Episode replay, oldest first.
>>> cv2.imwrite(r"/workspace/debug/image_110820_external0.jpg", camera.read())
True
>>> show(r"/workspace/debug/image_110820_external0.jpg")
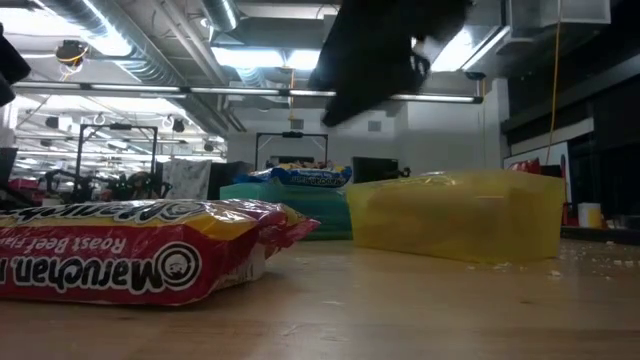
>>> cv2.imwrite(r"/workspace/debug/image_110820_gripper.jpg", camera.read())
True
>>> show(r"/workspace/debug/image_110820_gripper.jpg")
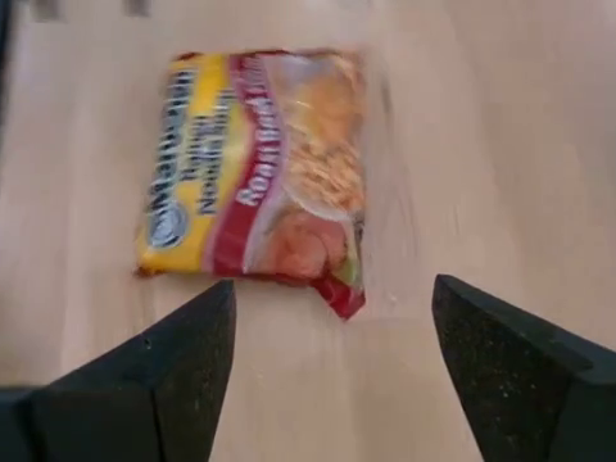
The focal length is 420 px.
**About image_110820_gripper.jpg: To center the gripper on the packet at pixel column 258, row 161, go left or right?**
Left

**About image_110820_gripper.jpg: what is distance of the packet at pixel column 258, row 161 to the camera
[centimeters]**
19.1 cm

